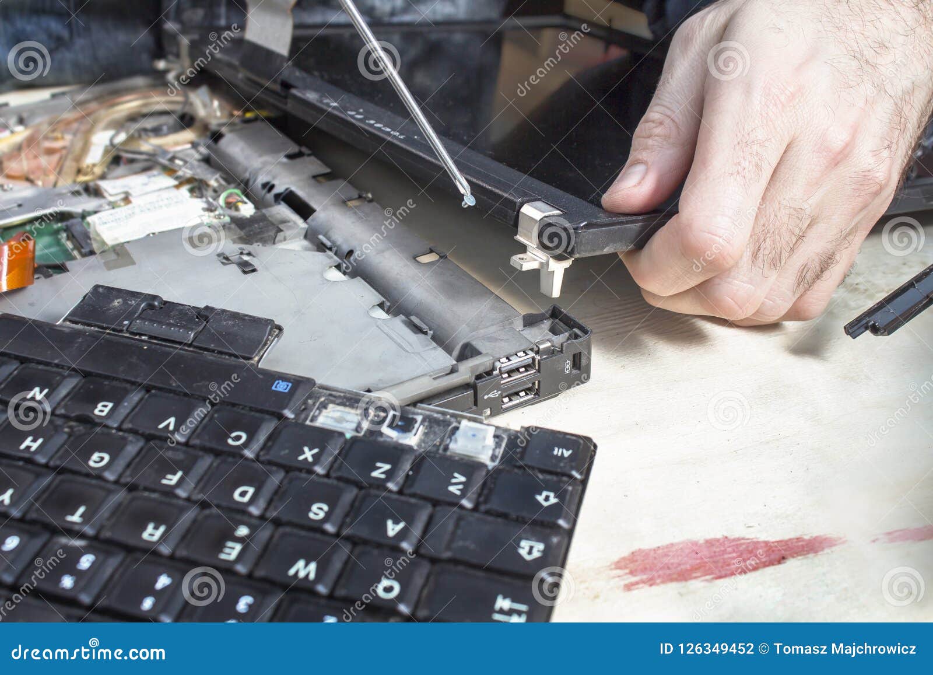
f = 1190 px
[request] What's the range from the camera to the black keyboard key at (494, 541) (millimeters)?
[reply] 264 mm
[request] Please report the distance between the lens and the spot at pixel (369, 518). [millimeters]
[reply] 271 mm
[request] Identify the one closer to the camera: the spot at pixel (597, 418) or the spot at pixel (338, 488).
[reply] The spot at pixel (338, 488)
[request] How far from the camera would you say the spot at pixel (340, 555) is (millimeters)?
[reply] 265 mm
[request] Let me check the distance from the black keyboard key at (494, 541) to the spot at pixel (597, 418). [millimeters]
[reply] 99 mm
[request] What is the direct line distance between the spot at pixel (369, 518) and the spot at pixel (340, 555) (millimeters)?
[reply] 11 mm
